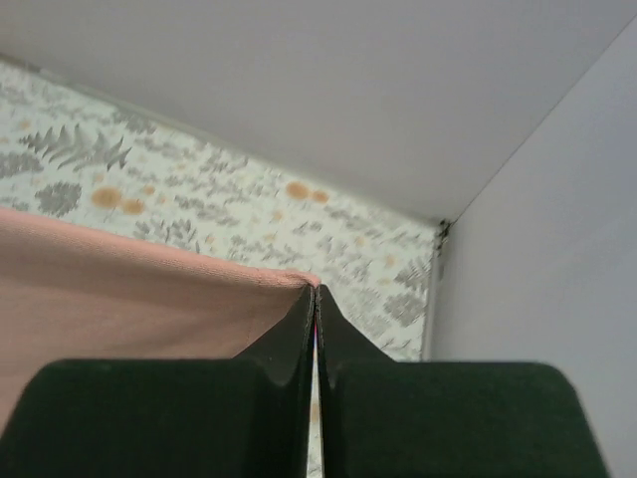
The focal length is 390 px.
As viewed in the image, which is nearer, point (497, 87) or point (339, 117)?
point (497, 87)

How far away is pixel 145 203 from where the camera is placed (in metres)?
0.576

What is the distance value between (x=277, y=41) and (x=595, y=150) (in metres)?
0.423

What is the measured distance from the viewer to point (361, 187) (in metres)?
0.710

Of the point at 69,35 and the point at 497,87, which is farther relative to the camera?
the point at 69,35

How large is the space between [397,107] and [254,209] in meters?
0.269

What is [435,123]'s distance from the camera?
58.3 centimetres

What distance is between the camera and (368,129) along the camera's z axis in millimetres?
621

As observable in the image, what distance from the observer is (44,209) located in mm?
529

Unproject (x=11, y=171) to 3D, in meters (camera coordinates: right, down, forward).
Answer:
(-0.438, -0.102, 0.550)

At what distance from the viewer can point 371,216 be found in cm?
67.9

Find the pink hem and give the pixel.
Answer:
(199, 269)

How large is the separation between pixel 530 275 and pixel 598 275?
98 mm

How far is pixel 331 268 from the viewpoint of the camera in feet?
1.957

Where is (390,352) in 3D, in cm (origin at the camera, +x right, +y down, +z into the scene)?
(10.0, 15.0, 54.2)

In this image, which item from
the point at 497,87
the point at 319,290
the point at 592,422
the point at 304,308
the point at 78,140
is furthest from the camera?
the point at 78,140

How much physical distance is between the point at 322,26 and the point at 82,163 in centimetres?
40.8

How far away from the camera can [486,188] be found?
0.635m
